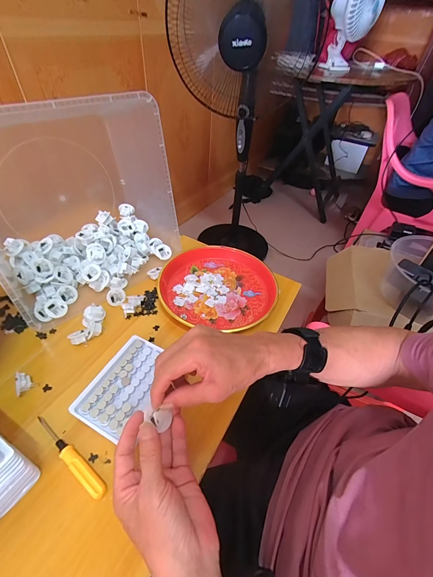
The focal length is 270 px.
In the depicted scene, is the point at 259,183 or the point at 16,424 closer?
the point at 16,424

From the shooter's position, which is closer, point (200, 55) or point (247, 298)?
point (247, 298)

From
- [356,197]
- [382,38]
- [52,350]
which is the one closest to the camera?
[52,350]

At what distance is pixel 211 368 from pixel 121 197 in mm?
431

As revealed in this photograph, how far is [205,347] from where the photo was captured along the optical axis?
27.2 cm

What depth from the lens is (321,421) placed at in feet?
1.35

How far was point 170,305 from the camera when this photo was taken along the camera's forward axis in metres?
0.49

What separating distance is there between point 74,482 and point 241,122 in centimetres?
95.0

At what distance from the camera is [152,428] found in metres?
0.28

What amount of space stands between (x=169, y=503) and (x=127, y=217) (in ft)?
1.59

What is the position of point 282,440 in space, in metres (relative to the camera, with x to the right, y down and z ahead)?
(0.098, 0.228, 0.407)

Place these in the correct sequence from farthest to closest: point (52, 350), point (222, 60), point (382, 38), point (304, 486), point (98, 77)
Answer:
point (382, 38), point (98, 77), point (222, 60), point (52, 350), point (304, 486)

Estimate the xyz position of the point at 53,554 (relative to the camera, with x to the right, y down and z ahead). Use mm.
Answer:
(-160, 262, 269)

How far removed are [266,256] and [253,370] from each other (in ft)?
3.58

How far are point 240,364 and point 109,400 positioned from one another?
0.19 meters

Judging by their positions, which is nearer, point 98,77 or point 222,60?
point 222,60

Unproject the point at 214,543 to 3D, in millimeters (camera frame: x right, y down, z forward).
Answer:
(-1, 234, 250)

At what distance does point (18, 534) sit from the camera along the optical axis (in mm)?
278

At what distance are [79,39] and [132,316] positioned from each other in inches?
26.74

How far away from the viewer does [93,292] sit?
48.9 centimetres

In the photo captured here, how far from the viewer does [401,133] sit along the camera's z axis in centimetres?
111.7

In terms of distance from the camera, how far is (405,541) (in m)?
0.21

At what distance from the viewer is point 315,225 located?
1.52m
